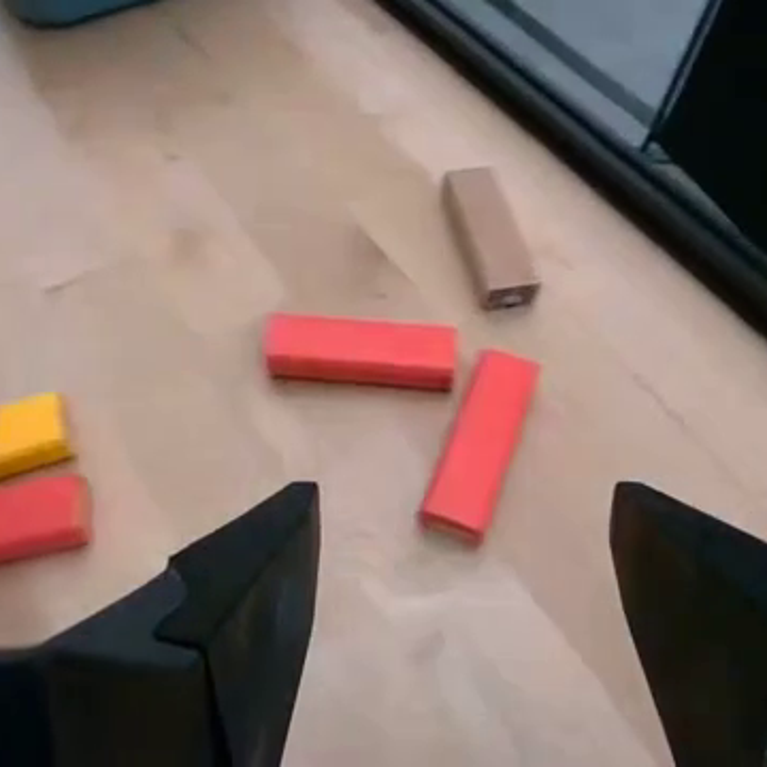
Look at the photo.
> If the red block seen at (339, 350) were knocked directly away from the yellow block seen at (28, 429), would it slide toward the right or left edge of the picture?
right
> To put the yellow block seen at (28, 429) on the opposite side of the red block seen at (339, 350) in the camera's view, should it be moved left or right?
right
